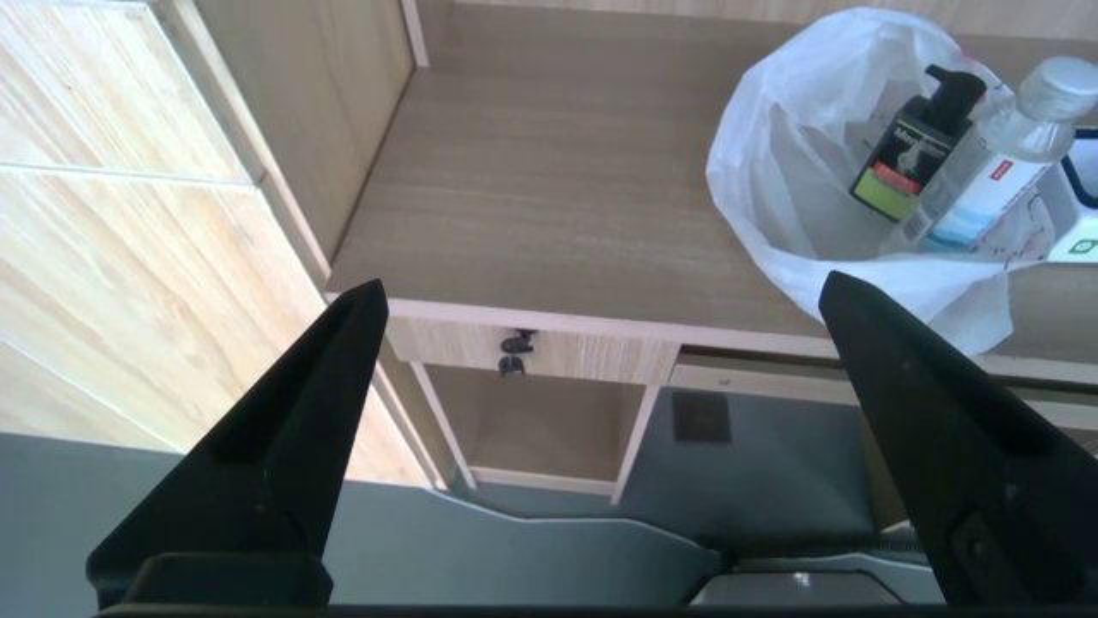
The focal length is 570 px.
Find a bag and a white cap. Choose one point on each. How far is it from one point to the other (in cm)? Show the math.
Bag: at (817, 102), depth: about 55.3 cm
White cap: at (1057, 93), depth: about 33.2 cm
Gap in the image plane: about 8.9 cm
Depth gap = 55.3 - 33.2 = 22.1 cm
Straight-line distance = sqrt(gap in the image plane^2 + depth gap^2) = sqrt(8.9^2 + 22.1^2) = 23.8 cm
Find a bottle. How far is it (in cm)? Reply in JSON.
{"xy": [929, 127], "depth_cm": 44.5}
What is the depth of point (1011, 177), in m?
0.367
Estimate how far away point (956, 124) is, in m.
0.436
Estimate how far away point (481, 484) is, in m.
1.093
